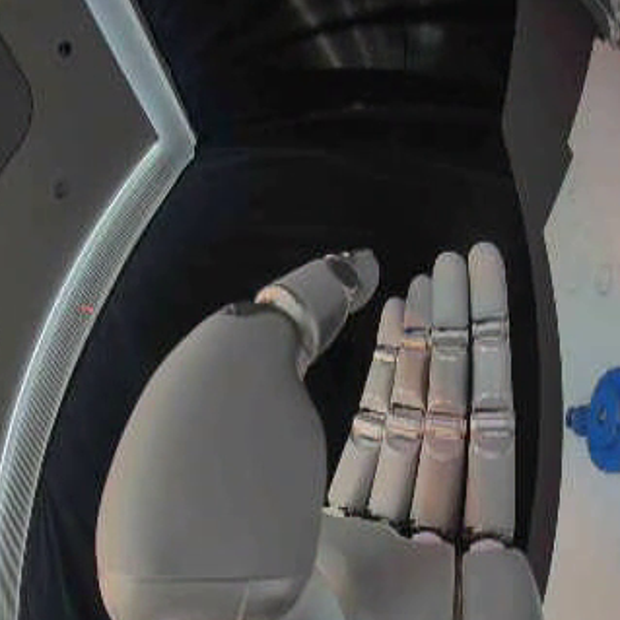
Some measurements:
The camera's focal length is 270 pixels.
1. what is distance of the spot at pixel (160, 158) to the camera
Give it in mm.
Approx. 1404 millimetres
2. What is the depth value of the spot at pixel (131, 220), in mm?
Approx. 1311 millimetres
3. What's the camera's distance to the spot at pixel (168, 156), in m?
Approx. 1.435 metres
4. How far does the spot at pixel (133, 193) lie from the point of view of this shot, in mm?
Approx. 1312 millimetres
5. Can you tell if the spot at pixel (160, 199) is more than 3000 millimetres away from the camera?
No
